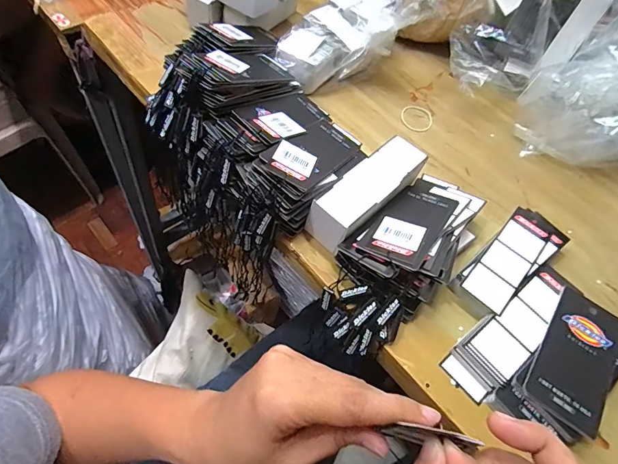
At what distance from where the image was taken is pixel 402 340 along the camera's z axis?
12.46 inches

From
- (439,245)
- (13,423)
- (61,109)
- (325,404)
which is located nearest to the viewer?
(325,404)

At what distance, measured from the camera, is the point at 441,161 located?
43.4 cm

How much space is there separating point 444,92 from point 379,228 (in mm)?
274

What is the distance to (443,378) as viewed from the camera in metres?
0.30

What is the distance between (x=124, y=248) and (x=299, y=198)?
1134 mm

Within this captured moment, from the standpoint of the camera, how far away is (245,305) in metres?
1.01

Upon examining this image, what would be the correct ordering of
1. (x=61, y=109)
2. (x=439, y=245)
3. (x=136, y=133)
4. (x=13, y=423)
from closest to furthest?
(x=13, y=423), (x=439, y=245), (x=136, y=133), (x=61, y=109)

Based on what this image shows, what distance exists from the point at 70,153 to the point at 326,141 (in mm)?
1037

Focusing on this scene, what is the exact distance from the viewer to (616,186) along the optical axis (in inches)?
18.08

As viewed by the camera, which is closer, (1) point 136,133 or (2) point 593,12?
(2) point 593,12

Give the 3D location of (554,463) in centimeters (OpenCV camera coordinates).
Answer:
(10.1, 9.6, 17.1)

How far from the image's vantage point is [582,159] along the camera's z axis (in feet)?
1.51

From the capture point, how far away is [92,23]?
458mm

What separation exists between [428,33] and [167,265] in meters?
0.74

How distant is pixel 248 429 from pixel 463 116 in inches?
17.23

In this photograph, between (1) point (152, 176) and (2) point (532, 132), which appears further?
(1) point (152, 176)

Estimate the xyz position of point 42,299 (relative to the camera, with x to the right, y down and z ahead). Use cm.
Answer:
(-34.6, 8.7, 47.1)

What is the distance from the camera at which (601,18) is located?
483 mm

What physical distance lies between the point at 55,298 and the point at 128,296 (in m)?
0.46

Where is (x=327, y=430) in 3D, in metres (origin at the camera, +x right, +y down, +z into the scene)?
(0.009, 0.098, 0.191)

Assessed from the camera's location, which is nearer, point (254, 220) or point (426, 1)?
point (254, 220)

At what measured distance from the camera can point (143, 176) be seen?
2.373 ft
